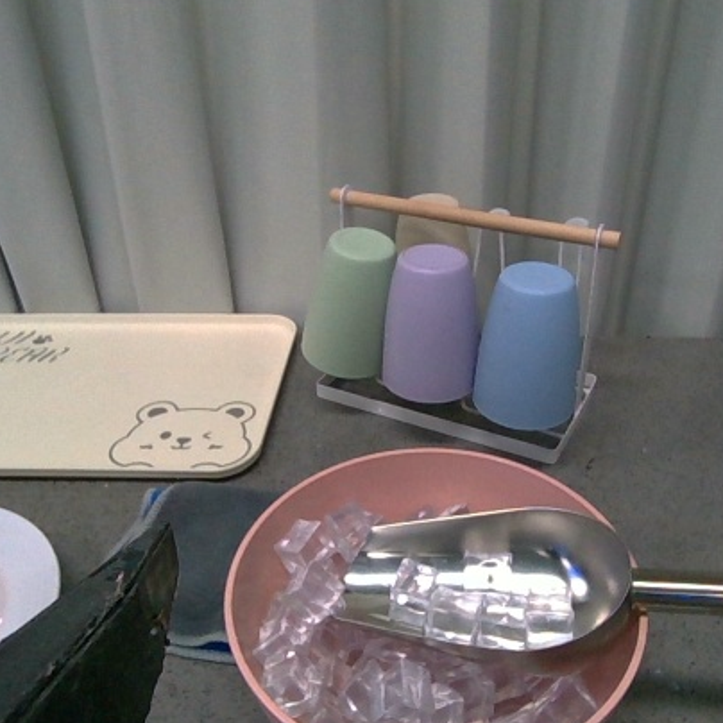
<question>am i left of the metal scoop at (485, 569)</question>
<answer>Yes.</answer>
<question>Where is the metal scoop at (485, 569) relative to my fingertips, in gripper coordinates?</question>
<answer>Right by 3.6 centimeters, down by 19.2 centimeters and forward by 18.7 centimeters.</answer>
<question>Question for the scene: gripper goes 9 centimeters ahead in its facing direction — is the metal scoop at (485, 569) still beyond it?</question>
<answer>Yes.</answer>
